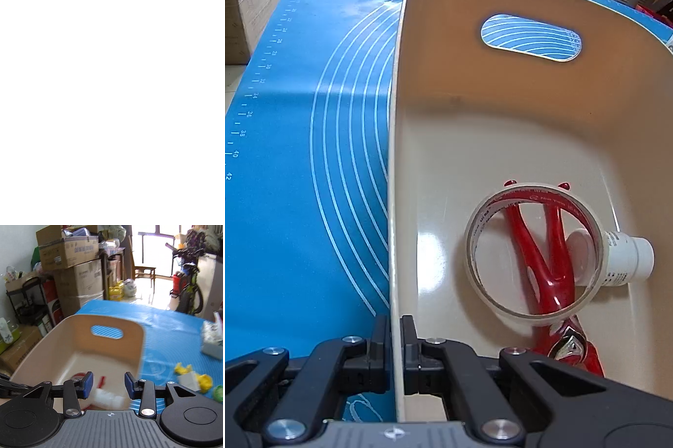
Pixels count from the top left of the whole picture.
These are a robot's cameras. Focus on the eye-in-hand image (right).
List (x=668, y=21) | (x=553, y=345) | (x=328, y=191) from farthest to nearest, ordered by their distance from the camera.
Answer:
(x=668, y=21) > (x=328, y=191) > (x=553, y=345)

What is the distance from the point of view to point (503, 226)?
0.25m

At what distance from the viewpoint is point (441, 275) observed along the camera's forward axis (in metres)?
0.23

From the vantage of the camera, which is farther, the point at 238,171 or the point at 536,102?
the point at 536,102

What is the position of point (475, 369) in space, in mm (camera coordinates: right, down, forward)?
(7, 35, 83)

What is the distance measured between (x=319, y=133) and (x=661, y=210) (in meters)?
0.26

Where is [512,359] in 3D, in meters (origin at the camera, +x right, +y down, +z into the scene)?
(0.016, 0.033, 0.085)

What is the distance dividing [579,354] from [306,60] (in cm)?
31.7

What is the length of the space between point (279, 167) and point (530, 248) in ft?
0.59

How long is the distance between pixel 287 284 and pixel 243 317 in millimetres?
35

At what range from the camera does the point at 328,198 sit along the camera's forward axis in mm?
234

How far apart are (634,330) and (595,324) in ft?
0.12

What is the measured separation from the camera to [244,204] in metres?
0.22

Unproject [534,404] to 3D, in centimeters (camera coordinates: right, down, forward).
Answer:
(1.9, 3.7, 6.9)

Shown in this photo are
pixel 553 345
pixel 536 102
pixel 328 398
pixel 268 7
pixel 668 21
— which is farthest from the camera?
pixel 668 21

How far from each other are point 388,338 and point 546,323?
0.13 meters

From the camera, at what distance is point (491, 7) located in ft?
0.72

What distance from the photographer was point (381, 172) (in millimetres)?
251

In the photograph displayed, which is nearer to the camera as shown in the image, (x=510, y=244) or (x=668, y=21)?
(x=510, y=244)

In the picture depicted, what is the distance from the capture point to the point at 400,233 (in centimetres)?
22.9

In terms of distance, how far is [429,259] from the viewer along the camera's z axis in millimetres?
228

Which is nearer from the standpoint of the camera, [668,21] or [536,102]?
[536,102]

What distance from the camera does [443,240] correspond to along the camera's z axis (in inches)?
9.28
